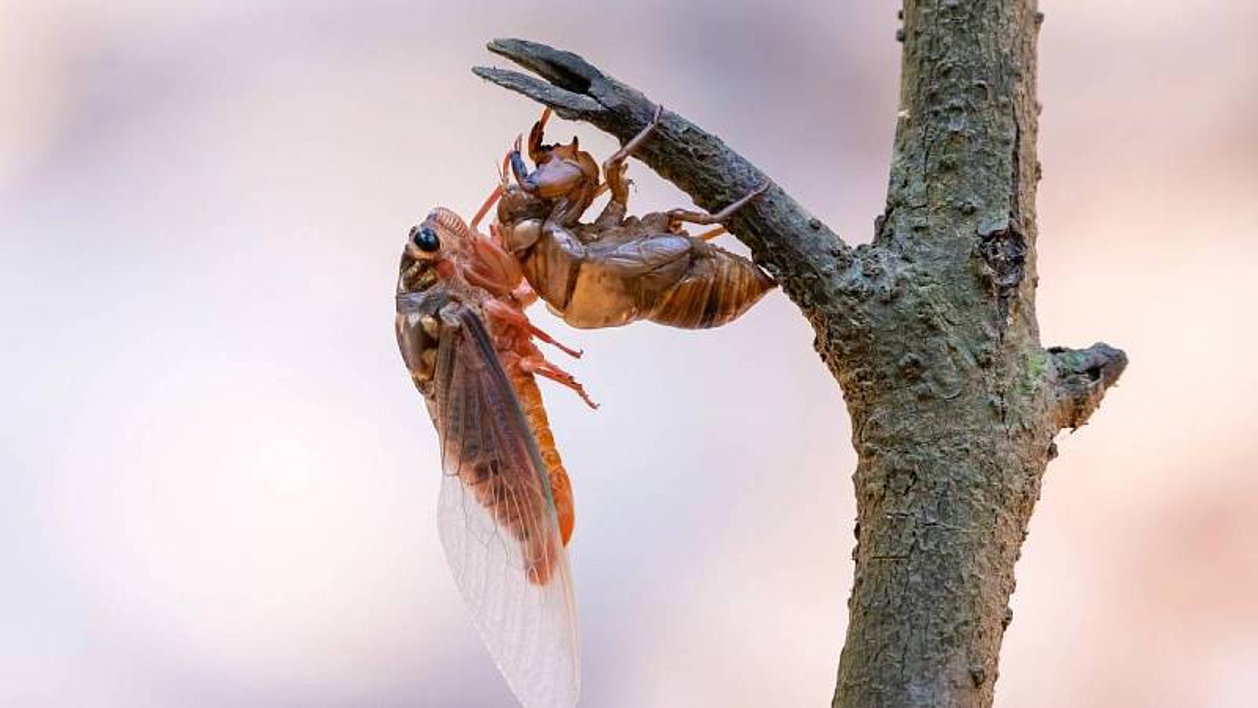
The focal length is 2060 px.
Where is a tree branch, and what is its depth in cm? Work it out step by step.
Pixel: (683, 165)
Opposite edges: (494, 40), (834, 269)
Apparent size = √((834 - 494)² + (269 - 40)²) = 410 px
Actual size ≈ 4.0 cm
Distance from the camera = focal length · actual size / apparent size = 2060 · 4.0 / 410 = 20.1 cm
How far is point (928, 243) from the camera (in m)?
0.200
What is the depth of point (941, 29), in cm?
20.5
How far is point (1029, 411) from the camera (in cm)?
19.9
